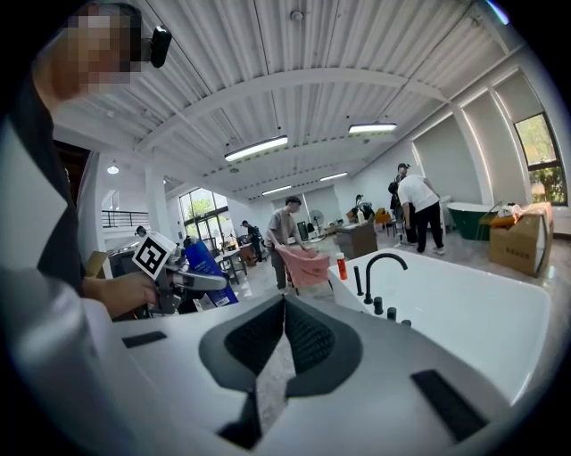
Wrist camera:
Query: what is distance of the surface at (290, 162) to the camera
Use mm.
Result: 3721 millimetres
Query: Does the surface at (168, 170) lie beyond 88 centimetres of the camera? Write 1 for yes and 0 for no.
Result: 1
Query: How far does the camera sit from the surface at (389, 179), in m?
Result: 3.919 metres
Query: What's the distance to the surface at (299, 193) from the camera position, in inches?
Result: 204.3 inches
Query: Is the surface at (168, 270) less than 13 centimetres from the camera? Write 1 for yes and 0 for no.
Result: 0
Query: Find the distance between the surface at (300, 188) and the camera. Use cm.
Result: 515.4 centimetres
